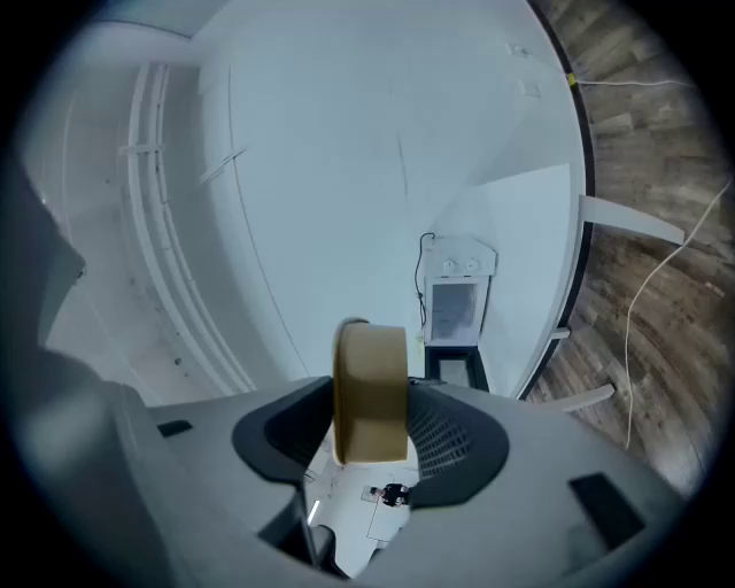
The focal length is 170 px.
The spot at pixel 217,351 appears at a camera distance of 1.437 meters.
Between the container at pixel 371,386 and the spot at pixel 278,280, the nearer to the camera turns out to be the container at pixel 371,386.
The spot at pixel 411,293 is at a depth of 1.087 meters.
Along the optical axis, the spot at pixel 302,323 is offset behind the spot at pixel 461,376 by 0.900 meters.
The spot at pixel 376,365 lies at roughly 0.110 meters from the camera.
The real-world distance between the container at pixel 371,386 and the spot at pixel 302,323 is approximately 1.555 meters.
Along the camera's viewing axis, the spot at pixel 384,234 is 0.964 meters out.
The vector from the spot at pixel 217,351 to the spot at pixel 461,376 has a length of 2.147 meters.
